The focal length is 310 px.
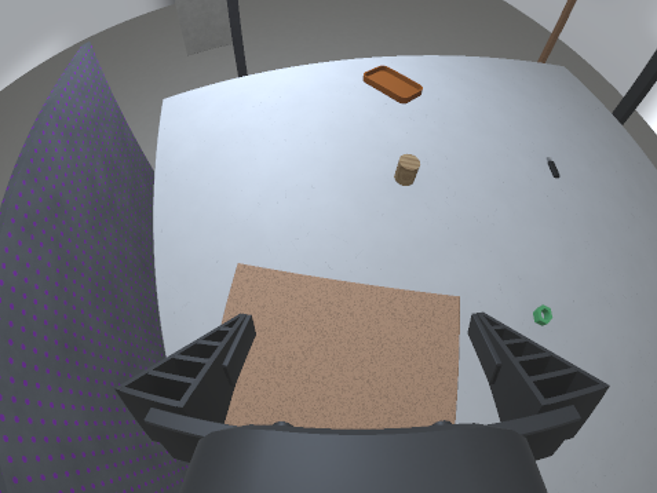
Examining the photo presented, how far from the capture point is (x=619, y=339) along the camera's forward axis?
33.5cm

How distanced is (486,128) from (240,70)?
189.1cm

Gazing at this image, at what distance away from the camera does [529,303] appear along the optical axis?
0.372 m

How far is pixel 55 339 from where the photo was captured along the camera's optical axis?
0.249 meters

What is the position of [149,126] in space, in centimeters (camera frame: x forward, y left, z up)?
(170.6, 120.9, 77.7)

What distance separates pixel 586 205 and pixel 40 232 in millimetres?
895

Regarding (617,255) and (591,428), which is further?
(617,255)

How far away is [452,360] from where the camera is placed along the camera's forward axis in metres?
0.268

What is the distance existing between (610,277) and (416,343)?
0.440 metres

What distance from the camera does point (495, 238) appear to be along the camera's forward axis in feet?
1.380

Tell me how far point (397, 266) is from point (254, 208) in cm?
21.9

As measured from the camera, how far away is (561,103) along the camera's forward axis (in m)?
0.628

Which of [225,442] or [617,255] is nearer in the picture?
[225,442]

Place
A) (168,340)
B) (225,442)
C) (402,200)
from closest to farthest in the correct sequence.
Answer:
(225,442) < (168,340) < (402,200)

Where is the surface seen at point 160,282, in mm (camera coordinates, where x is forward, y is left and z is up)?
(383, 234, -51)

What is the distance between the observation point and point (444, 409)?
24.6 centimetres

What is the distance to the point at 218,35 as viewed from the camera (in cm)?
207.1
